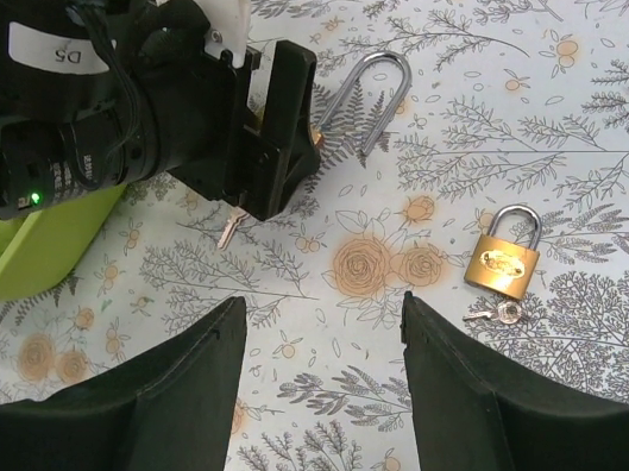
Input: Suppose a fan blew on the brass padlock from the side that faces the centre of the picture. Which way would it get pushed, right or left?
Output: Right.
Input: For someone standing opposite the camera and facing it, is the key at pixel (236,223) to their right or left of the brass padlock?
Output: Right.
Input: To measure how far the key at pixel (236,223) is from the gripper, holding the tape's zero end at the key at pixel (236,223), which way would the tape run as seen from the camera, left or right?
Output: Right.
